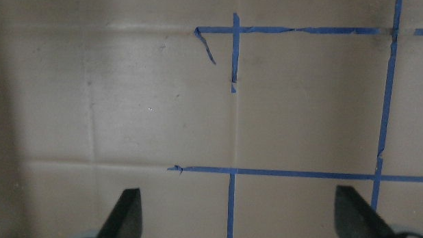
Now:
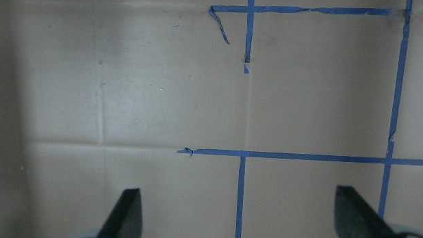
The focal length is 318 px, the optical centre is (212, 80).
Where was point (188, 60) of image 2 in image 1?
[175, 80]
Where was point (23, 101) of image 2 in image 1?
[16, 121]
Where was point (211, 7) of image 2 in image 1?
[197, 28]
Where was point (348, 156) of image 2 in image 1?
[337, 174]
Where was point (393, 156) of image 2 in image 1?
[382, 173]
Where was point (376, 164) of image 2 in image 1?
[364, 181]
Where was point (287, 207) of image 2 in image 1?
[276, 223]
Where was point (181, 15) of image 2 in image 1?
[167, 36]
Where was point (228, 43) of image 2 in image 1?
[215, 63]
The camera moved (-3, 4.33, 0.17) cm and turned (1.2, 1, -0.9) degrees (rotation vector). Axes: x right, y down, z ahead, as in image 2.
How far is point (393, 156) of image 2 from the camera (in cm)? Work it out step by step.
Match in image 1: (382, 173)
Lens distortion: small
Corrected for the turn = (382, 173) rotated by (-1.2, -1, 0.9) degrees = (374, 182)
Parallax in y = 182 − 156 = 26 px
Pixels from centre = 182 − 80 = 102 px
Depth = (focal length × move down − pixels from centre × move ahead) / parallax = (318 × 4.33 − 102 × 0.17) / 26 = (1376.94 − 17.34) / 26 = 1359.6 / 26 = 52.3 cm
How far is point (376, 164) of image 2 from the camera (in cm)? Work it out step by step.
Match in image 1: (364, 181)
Lens distortion: small
Corrected for the turn = (364, 181) rotated by (-1.2, -1, 0.9) degrees = (357, 190)
Parallax in y = 190 − 164 = 26 px
Pixels from centre = 190 − 80 = 110 px
Depth = (focal length × move down − pixels from centre × move ahead) / parallax = (318 × 4.33 − 110 × 0.17) / 26 = (1376.94 − 18.7) / 26 = 1358.24 / 26 = 52.2 cm
